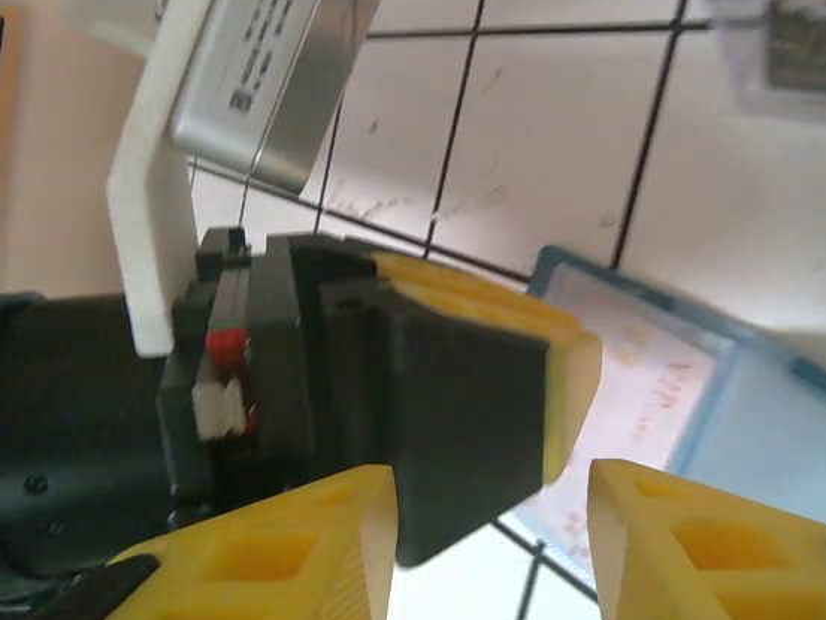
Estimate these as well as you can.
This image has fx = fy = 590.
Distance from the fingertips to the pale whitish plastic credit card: 11.5 cm.
